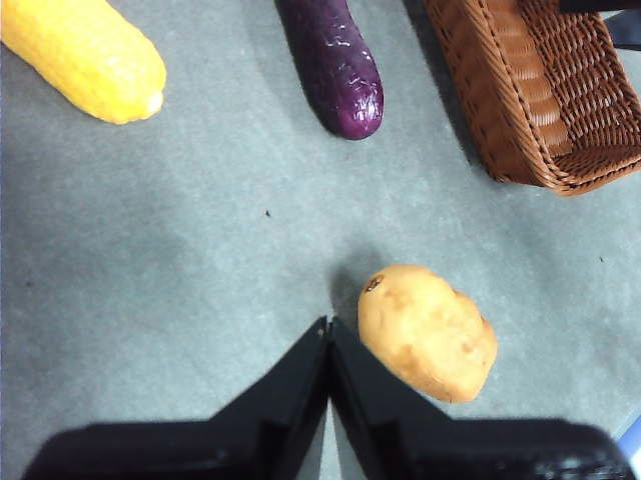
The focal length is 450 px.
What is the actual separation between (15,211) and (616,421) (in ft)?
1.477

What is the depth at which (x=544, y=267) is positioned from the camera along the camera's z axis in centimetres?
38.3

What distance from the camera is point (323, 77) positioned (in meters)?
0.282

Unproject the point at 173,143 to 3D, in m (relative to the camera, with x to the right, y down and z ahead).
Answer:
(-0.082, -0.052, 0.244)

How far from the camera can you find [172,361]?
0.707 ft

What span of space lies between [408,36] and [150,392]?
31.7cm

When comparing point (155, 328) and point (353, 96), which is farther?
point (353, 96)

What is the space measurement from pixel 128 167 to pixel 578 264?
0.376 m

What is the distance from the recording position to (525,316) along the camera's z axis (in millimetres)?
355

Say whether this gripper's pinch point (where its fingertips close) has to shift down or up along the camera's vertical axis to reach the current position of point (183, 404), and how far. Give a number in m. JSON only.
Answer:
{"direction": "down", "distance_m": 0.050}

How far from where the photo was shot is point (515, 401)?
1.069ft

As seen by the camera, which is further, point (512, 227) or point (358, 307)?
point (512, 227)

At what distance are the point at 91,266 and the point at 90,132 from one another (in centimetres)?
6.7

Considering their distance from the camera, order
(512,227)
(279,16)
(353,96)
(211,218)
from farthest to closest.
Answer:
1. (512,227)
2. (279,16)
3. (353,96)
4. (211,218)

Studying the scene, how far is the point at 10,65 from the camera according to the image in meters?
0.213

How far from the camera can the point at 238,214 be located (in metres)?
0.252

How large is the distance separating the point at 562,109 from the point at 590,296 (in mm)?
185

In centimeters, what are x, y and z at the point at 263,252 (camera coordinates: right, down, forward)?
(-3.6, 0.7, 25.4)

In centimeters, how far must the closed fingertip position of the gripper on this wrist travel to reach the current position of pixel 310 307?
12.9

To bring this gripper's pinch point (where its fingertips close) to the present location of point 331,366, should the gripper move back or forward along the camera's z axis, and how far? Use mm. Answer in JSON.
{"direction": "back", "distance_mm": 21}

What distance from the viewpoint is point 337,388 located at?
0.105 m

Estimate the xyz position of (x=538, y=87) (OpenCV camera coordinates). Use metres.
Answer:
(0.203, -0.148, 0.442)

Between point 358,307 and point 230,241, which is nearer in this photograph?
point 230,241

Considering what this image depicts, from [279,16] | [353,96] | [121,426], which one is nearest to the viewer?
[121,426]

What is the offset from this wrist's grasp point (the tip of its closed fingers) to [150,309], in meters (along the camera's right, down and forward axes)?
(-0.084, 0.006, 0.083)

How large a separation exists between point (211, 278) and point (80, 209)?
0.068 metres

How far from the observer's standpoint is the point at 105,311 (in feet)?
0.677
